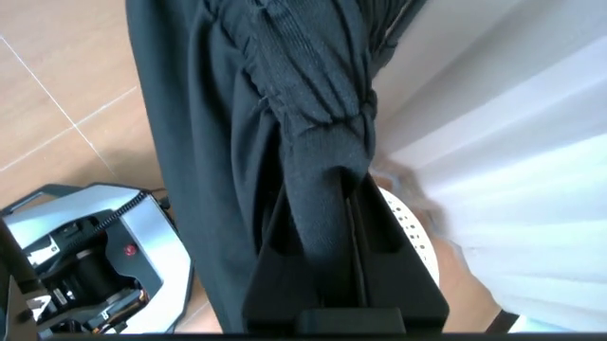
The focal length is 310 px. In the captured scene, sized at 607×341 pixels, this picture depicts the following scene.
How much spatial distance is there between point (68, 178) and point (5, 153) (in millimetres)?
233

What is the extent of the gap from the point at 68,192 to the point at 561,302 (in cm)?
160.1

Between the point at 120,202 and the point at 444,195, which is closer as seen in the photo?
the point at 120,202

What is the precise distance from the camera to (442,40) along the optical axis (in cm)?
71.3

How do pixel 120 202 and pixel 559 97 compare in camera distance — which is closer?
pixel 559 97

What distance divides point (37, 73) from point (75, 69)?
0.431 feet

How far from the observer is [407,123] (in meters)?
1.01

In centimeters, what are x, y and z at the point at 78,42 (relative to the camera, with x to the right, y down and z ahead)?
(-94.1, -55.2, 125.0)

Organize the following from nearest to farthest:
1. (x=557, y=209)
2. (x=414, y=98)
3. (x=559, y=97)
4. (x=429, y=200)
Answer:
(x=559, y=97) → (x=557, y=209) → (x=414, y=98) → (x=429, y=200)

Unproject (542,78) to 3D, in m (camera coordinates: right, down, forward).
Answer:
(0.452, -0.180, 0.564)

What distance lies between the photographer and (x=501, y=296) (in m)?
1.29

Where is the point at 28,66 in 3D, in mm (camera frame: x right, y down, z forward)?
(-1082, -423, 1177)

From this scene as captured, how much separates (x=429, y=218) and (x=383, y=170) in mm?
283

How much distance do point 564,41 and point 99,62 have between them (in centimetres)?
150.9

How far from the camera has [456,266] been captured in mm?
1346

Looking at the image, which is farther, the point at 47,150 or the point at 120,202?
the point at 47,150

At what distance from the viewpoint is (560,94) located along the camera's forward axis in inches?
22.41

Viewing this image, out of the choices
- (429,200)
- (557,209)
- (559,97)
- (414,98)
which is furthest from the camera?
(429,200)

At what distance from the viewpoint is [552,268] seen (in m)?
0.92

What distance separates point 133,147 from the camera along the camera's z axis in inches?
46.95

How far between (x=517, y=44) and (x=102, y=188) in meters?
1.09

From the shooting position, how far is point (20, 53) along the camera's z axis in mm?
1184

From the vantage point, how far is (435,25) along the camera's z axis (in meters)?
0.67
